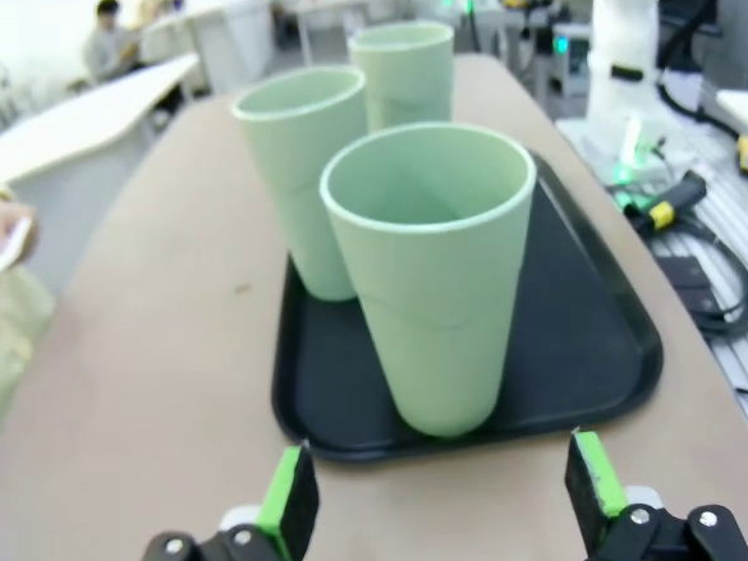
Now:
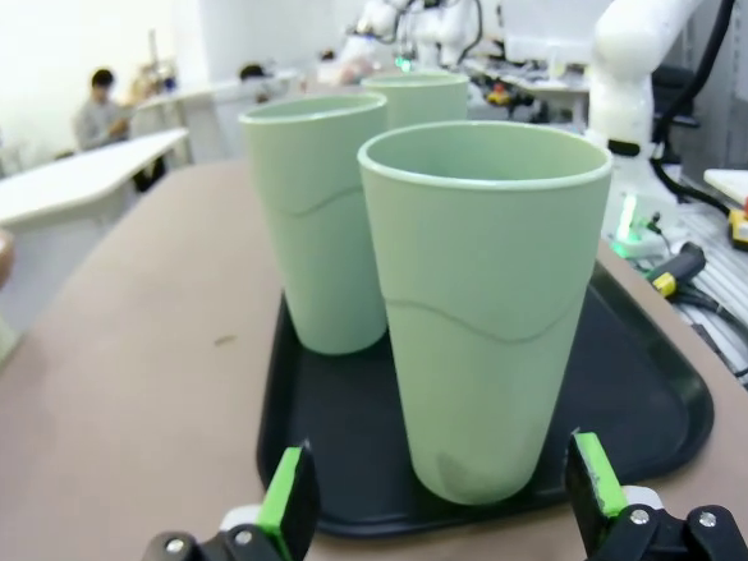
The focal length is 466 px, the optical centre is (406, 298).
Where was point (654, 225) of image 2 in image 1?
[657, 150]
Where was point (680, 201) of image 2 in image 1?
[689, 122]
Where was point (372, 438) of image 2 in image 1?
[367, 376]
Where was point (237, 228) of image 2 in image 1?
[249, 169]
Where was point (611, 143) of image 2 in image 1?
[615, 69]
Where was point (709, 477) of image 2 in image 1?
[652, 424]
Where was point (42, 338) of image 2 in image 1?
[80, 295]
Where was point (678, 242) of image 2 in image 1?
[680, 169]
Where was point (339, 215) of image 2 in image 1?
hidden
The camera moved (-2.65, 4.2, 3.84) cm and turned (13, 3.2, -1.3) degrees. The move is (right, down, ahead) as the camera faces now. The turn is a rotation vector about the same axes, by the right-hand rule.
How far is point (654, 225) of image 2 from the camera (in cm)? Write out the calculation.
Same point in image 1: (657, 150)
Lens distortion: too large to triangulate
Depth ≈ 69.1 cm
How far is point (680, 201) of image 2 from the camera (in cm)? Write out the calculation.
Same point in image 1: (689, 122)
Lens distortion: too large to triangulate
Depth ≈ 89.8 cm
